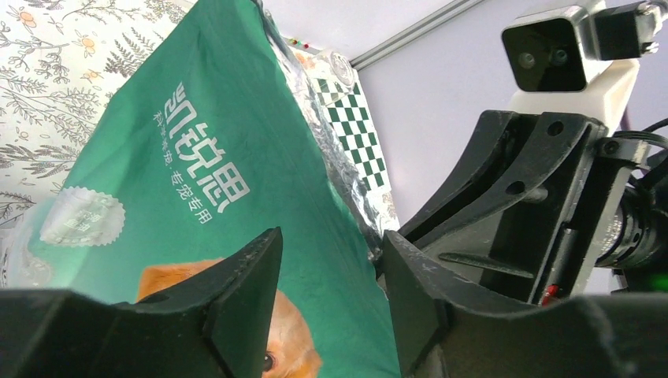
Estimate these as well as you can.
Operator: Which side would I find the teal bag at (x=198, y=172) on relative to my fingers, left or right?
Robot: left
